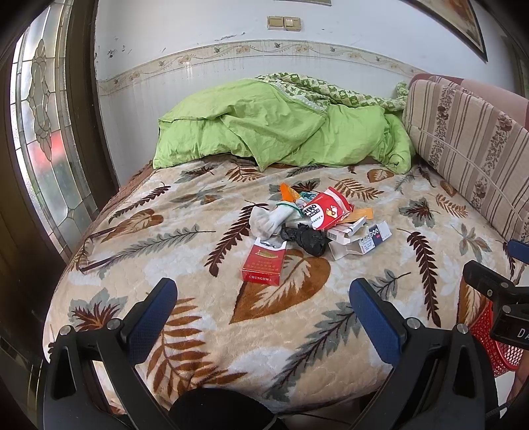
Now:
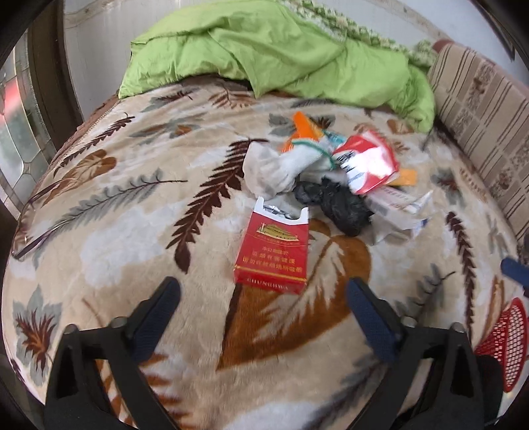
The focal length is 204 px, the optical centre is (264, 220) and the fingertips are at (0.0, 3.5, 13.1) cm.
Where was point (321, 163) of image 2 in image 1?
[295, 215]
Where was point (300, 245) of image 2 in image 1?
[279, 259]
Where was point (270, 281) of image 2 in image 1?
[261, 276]
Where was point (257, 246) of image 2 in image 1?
[255, 260]
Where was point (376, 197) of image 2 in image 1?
[333, 230]
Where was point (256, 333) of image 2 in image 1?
[253, 304]
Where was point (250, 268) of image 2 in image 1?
[249, 270]
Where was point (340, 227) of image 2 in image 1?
[308, 251]
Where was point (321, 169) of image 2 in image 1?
[296, 218]
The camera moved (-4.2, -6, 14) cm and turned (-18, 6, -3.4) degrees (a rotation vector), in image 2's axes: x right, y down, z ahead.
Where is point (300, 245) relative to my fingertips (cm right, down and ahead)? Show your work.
Same point in image 1: (279, 259)
Lens distortion: small
With the camera's turn undone = (279, 259) rotated by (18, -6, 3.4) degrees = (257, 194)
Disparity in y = 194 - 245 = -51 px
Pixels from centre = 194 - 220 = -26 px
Depth = (focal length × move down - pixels from centre × move ahead) / disparity = (204 × (-6) - (-26) × 14) / (-51) = (-1224 - (-364)) / (-51) = -860 / (-51) = 16.9 cm
Right of the camera = (x - centre x) × depth / focal length = (300 - 264) × 16.9 / 204 = 3.0 cm
Down from the camera = (y - centre y) × depth / focal length = (245 - 220) × 16.9 / 204 = 2.1 cm
Offset = (right, down, depth) - fingertips = (3.0, 2.1, 16.9) - (0.0, 3.5, 13.1) = (3.0, -1.4, 3.8) cm
If I closed now, would that point be between the fingertips? no
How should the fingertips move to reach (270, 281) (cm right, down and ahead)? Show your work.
Same point in image 1: (261, 276)
Lens distortion: small
With the camera's turn undone = (261, 276) rotated by (18, -6, 3.4) degrees = (238, 210)
Disparity in y = 210 - 281 = -71 px
Pixels from centre = 210 - 220 = -10 px
Depth = (focal length × move down - pixels from centre × move ahead) / disparity = (204 × (-6) - (-10) × 14) / (-71) = (-1224 - (-140)) / (-71) = -1084 / (-71) = 15.3 cm
Right of the camera ≈ 0.5 cm
Down from the camera ≈ 4.7 cm
Offset = (right, down, depth) - fingertips = (0.5, 4.7, 15.3) - (0.0, 3.5, 13.1) = (0.5, 1.2, 2.2) cm
If I closed now, would that point be between the fingertips? no
